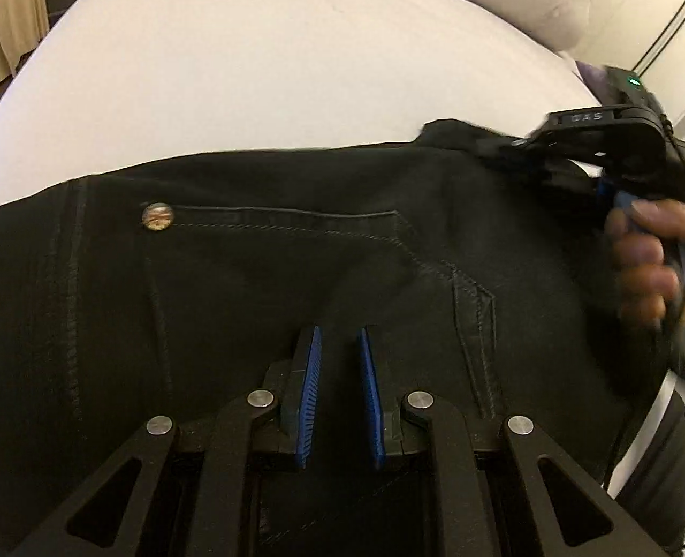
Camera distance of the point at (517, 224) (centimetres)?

Its depth is about 19 centimetres.

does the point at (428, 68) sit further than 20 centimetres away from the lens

Yes.

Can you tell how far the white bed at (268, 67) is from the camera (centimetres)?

Roughly 23 centimetres from the viewpoint.

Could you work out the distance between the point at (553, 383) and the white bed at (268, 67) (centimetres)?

31 centimetres or so.

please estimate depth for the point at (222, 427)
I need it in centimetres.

About 7 centimetres from the camera.

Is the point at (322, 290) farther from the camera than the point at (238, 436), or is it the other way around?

The farther one is the point at (322, 290).

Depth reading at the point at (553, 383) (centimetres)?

Around 15 centimetres.

